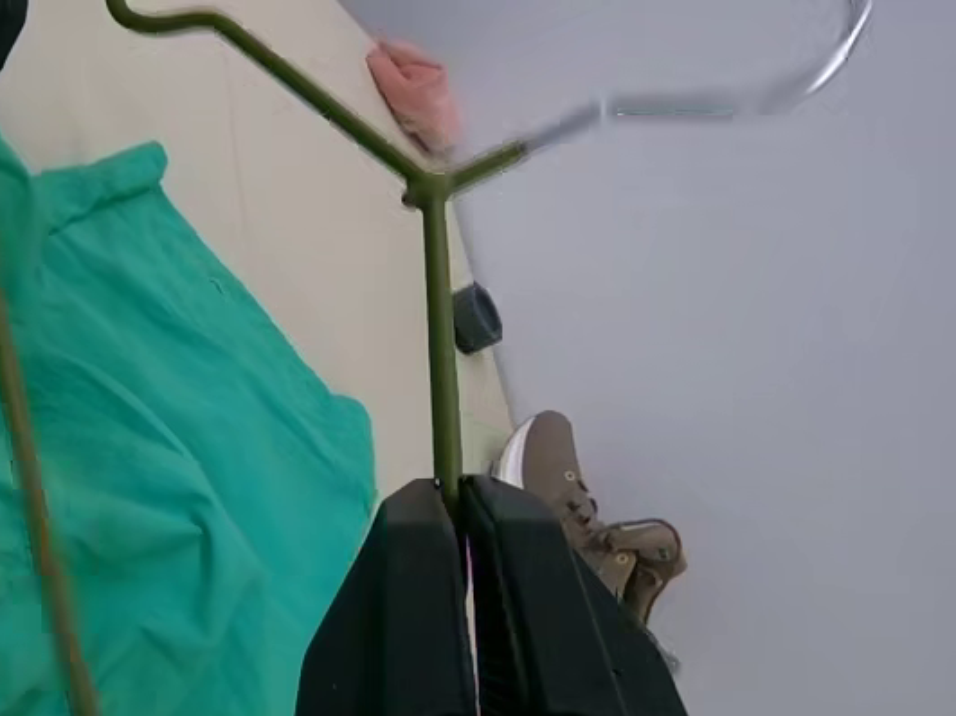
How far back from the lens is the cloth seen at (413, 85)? 75.4 cm
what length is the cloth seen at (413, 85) 13.3 cm
